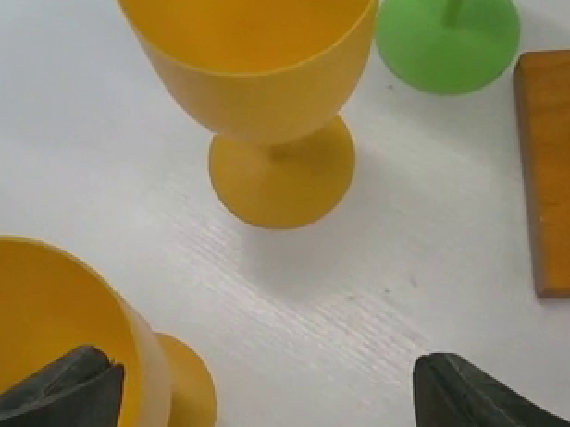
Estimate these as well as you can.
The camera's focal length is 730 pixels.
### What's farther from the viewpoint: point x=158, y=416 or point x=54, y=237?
I think point x=54, y=237.

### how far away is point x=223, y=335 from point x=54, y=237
Around 103 mm.

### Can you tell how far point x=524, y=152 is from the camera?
Somewhere near 363 mm.

